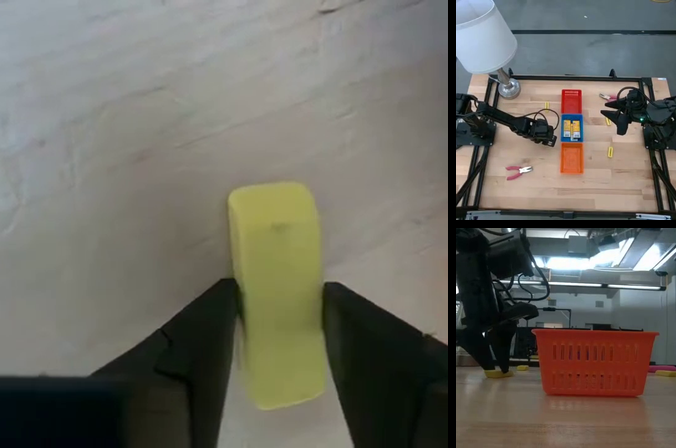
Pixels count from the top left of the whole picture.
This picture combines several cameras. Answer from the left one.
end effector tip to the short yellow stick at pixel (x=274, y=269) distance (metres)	0.017
